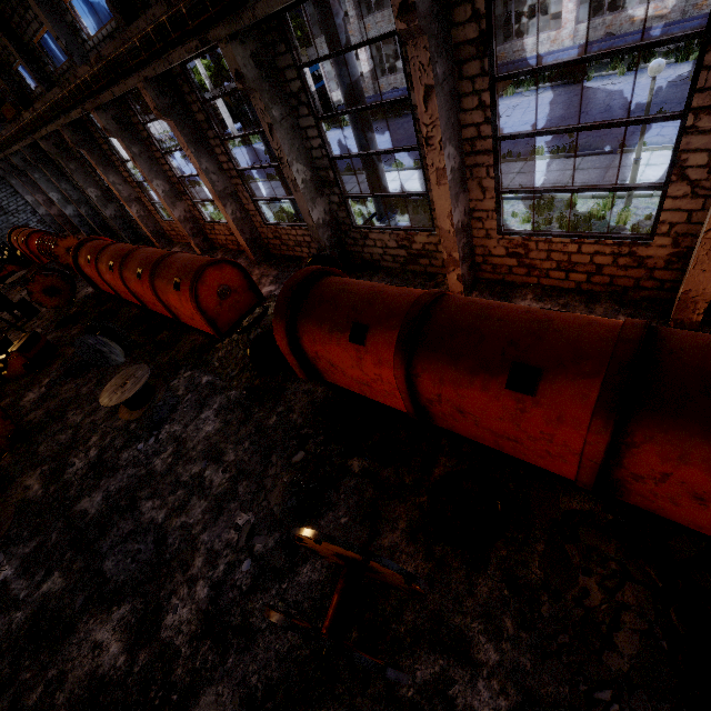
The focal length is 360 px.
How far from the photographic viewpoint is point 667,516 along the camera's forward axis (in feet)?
15.7

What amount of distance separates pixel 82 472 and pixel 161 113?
10677mm

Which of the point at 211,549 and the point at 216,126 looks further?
the point at 216,126

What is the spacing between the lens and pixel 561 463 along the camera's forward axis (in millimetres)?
5355

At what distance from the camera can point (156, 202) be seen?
1809 cm

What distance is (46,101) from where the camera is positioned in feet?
48.5

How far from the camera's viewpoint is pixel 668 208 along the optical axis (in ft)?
20.1

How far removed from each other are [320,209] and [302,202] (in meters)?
0.61

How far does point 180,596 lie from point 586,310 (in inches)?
387

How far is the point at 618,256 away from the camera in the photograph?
7.14 metres

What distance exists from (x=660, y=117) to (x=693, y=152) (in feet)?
2.47

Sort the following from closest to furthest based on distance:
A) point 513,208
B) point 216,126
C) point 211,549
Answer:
1. point 211,549
2. point 216,126
3. point 513,208

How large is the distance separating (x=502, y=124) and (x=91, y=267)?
69.0 feet

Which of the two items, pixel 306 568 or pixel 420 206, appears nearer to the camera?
pixel 306 568

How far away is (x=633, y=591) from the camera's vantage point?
14.3 feet

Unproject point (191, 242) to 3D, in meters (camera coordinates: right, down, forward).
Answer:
(-7.84, -5.40, 17.02)

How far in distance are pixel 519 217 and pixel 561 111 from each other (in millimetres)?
9719

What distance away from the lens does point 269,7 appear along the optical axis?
6609 millimetres

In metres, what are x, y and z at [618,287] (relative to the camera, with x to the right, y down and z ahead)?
(5.60, -1.46, 7.58)

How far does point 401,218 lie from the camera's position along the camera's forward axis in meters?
14.4

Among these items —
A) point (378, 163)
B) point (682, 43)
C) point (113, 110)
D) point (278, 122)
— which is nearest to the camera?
point (278, 122)

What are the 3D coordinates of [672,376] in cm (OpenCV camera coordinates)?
(362, 23, 406)

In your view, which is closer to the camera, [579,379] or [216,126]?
[579,379]
